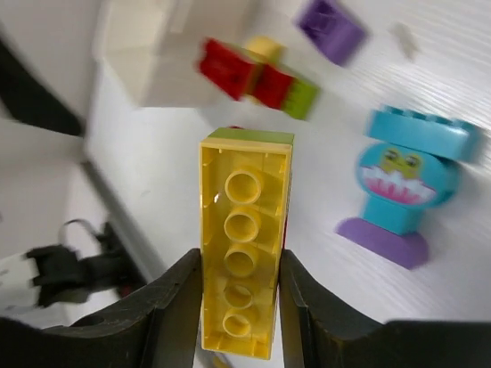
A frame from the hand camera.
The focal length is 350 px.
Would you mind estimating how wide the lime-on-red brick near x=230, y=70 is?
~3.1 cm.

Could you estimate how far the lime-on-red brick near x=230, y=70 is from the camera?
~28.4 cm.

